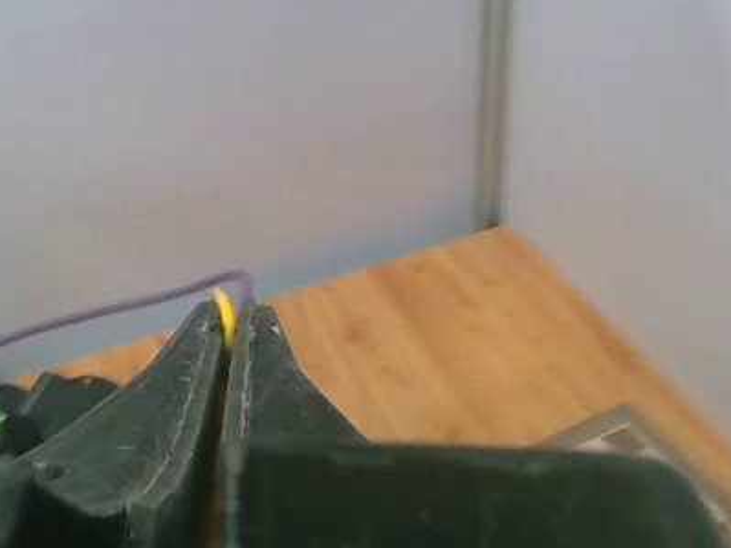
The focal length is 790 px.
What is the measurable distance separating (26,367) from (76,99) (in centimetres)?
38.2

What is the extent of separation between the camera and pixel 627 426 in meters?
0.837

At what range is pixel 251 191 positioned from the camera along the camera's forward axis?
38.16 inches

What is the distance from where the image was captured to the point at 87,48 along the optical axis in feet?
2.552

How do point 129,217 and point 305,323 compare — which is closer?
point 129,217

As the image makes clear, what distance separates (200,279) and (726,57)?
64.1 centimetres

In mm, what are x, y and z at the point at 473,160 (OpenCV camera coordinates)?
(142, -155, 1090)

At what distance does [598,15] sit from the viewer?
0.811 meters

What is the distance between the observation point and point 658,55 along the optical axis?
0.754 meters

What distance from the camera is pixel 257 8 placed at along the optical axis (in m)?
0.832

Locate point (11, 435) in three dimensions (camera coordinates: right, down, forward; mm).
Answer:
(-216, 99, 461)

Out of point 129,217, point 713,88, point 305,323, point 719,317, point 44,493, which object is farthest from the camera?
point 305,323

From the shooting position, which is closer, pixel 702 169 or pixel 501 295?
pixel 702 169

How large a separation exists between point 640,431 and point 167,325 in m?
0.575

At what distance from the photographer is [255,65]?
87.0cm

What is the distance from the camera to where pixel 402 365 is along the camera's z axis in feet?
3.079

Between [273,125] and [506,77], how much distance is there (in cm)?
30.2

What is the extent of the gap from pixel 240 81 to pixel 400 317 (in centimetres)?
34.8

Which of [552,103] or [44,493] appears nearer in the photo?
[44,493]

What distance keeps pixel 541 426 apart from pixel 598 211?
24.8 cm

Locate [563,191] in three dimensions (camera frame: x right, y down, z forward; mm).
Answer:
(230, -100, 971)

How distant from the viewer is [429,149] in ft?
3.435

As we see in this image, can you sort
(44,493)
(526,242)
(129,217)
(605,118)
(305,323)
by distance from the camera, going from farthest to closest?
(526,242)
(305,323)
(129,217)
(605,118)
(44,493)
